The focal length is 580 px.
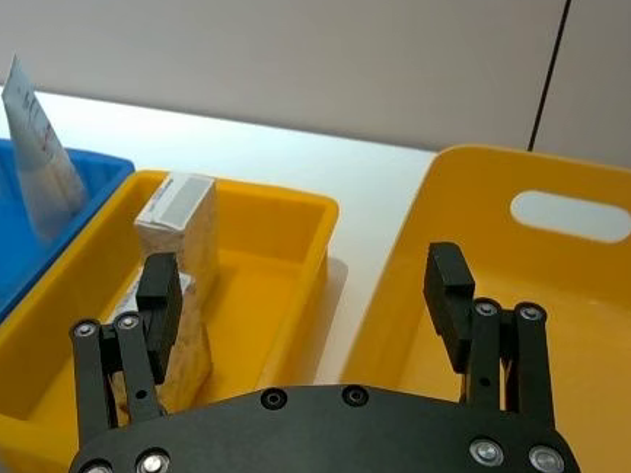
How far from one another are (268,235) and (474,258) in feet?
0.551

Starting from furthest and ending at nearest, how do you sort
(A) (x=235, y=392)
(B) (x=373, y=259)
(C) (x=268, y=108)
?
(C) (x=268, y=108)
(B) (x=373, y=259)
(A) (x=235, y=392)

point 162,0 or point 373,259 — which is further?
point 162,0

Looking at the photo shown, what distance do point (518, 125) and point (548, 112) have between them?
31 millimetres

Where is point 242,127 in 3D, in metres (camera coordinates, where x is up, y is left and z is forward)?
(0.128, 0.086, 0.664)

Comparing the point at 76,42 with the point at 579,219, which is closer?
the point at 579,219

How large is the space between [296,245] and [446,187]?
0.128 m

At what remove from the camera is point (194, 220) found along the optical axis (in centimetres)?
38.3

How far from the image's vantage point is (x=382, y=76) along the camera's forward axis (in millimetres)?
589

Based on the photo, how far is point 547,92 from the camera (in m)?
0.545

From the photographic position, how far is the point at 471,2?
0.514m

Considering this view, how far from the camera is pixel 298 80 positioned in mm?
624

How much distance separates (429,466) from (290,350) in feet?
0.803

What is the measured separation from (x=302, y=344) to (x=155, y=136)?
35.7 centimetres

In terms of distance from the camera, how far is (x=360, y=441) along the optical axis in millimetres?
112

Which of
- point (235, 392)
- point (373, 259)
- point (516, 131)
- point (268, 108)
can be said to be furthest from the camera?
point (268, 108)

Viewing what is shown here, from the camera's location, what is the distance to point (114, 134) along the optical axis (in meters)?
0.657

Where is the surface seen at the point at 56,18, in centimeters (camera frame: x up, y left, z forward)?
(26.3, 31.2, 65.6)

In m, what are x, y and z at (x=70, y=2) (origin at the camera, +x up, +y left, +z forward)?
(0.275, 0.287, 0.639)

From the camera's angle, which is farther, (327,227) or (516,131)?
(516,131)

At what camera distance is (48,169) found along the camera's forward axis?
1.339ft

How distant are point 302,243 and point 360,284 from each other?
0.059 m

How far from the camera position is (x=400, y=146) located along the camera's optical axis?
0.637 metres
